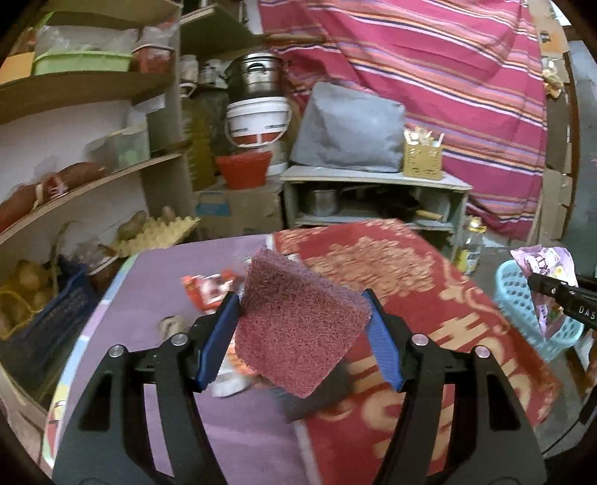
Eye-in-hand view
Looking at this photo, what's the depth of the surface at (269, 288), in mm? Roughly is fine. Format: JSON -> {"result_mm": 104}
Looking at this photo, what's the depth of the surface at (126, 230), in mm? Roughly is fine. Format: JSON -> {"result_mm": 650}
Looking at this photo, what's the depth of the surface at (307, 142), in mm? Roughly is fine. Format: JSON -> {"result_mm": 970}
